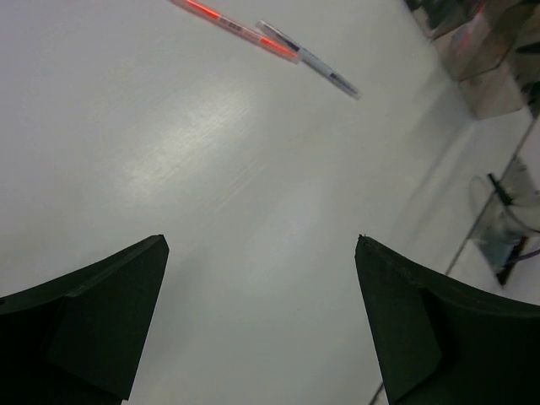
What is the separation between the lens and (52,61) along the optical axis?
264mm

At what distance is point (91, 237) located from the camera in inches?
10.71

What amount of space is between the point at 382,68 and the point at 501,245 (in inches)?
13.99

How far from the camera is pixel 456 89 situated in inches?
20.26

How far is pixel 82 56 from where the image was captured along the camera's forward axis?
273mm

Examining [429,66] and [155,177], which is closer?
[155,177]

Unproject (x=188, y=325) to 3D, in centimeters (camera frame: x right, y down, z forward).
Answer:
(-7.9, 11.4, 30.6)

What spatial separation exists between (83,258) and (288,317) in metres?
0.208

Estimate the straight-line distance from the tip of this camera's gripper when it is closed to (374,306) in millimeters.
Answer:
56

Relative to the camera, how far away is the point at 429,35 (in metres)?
0.482

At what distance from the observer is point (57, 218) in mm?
261

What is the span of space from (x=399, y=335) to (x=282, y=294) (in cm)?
26.5

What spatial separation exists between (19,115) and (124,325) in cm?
23.2

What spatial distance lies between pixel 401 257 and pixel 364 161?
1.054ft

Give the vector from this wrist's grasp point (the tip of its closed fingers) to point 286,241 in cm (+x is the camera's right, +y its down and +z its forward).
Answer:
(2.1, 2.4, 21.0)

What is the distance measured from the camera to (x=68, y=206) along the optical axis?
26.5cm

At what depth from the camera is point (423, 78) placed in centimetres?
47.7

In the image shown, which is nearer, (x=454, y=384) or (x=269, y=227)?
(x=454, y=384)

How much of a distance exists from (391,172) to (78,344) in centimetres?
41.8

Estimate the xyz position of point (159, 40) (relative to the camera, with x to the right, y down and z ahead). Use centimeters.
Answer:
(-10.5, -15.1, 30.4)

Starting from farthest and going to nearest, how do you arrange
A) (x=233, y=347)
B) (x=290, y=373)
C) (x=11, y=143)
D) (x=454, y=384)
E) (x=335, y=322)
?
1. (x=335, y=322)
2. (x=290, y=373)
3. (x=233, y=347)
4. (x=11, y=143)
5. (x=454, y=384)

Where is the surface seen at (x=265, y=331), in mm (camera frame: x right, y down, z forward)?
(-8, 133, 343)

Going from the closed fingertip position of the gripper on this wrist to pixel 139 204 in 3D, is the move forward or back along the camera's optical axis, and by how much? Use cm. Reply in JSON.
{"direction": "forward", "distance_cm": 14.1}

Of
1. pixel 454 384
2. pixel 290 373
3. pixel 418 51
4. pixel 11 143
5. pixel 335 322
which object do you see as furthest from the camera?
pixel 418 51

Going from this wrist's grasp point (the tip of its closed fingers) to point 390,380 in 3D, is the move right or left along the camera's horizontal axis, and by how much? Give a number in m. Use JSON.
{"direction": "right", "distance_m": 0.045}

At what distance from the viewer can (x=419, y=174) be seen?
0.465m

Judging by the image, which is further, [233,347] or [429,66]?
[429,66]
